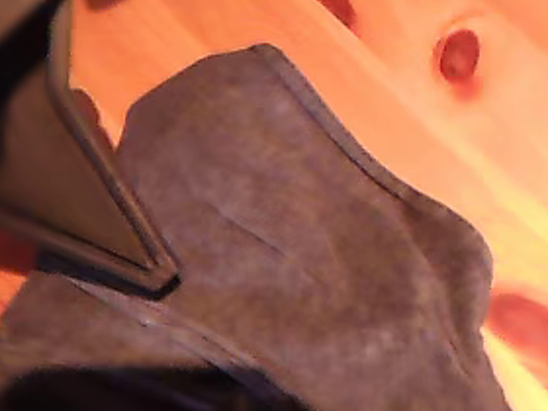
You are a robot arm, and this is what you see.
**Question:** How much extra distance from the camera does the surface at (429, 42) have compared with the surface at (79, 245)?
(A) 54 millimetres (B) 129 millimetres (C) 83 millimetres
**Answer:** B

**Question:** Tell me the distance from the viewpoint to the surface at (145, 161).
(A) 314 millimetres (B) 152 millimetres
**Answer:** A

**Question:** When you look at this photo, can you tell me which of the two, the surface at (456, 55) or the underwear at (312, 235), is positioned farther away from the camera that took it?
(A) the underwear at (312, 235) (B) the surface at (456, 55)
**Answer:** B

